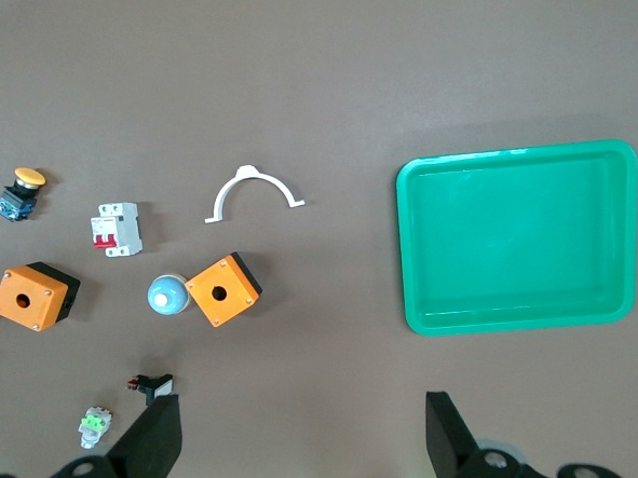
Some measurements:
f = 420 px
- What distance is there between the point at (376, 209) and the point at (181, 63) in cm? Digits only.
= 35.7
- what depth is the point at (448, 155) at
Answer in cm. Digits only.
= 60.7
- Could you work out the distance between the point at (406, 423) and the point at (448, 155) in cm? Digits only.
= 43.1
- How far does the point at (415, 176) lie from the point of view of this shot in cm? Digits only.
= 61.0
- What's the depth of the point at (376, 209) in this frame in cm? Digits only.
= 62.6
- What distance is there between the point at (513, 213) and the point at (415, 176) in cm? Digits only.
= 15.7
